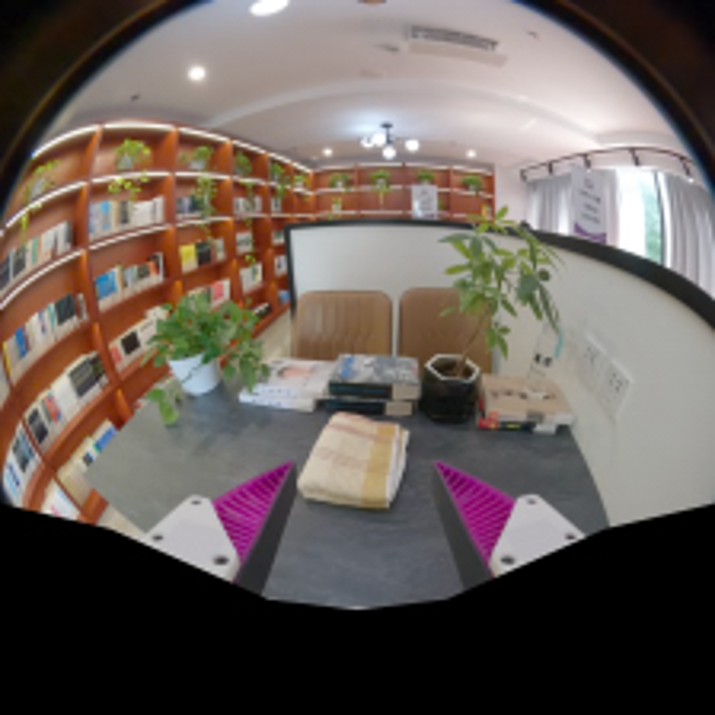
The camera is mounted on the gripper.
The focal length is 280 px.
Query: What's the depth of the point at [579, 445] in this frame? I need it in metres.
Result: 0.472 m or so.
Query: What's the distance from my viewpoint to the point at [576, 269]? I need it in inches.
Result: Estimated at 19.3 in.
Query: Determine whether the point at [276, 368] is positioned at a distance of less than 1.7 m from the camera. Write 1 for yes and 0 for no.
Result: 1
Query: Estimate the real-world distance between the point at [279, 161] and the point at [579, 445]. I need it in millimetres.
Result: Around 4131 mm.
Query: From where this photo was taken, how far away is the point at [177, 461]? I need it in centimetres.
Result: It's 49.3 cm away.
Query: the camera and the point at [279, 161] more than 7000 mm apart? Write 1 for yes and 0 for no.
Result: 0
